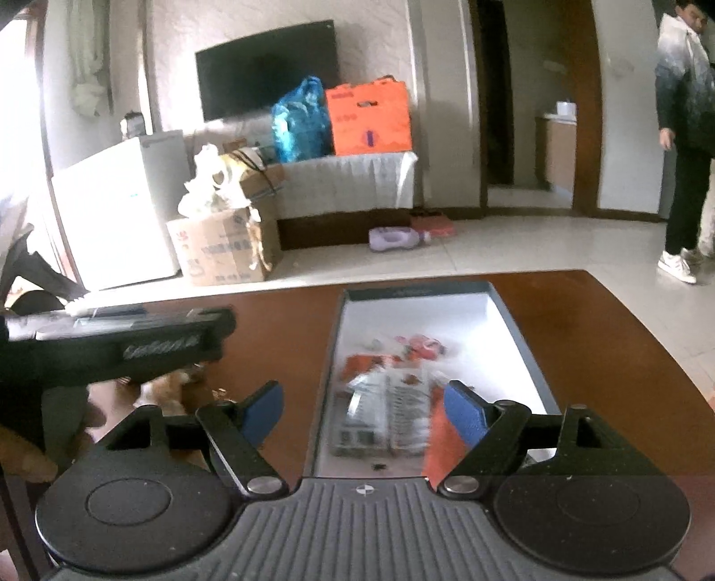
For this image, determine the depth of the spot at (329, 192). It's 1.71 m away.
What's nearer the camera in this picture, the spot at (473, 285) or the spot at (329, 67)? I'd say the spot at (473, 285).
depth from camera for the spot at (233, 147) 1.67 m.
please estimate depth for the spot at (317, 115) Roughly 1.56 m.
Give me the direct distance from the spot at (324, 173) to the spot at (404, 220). They're about 0.50 m apart.
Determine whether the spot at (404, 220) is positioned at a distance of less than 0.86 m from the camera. No
